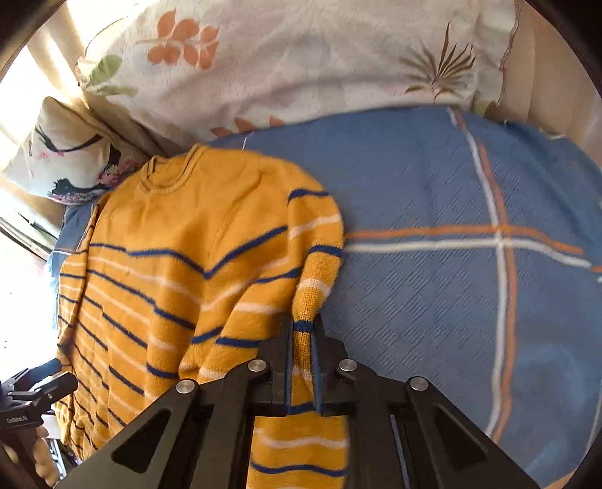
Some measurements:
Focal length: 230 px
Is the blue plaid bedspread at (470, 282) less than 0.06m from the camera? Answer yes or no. No.
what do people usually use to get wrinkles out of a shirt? an iron or a steamer
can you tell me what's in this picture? a mustard yellow sweater with navy and pale stripes is lying on a bed with a blue checked cover and patterned pillows, with black gripper jaws in front.
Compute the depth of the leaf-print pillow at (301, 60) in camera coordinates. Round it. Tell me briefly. Maybe 0.14m.
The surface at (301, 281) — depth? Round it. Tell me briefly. Around 0.12m.
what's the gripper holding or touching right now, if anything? it's pinching part of the striped yellow sweater, which looks like a sleeve.
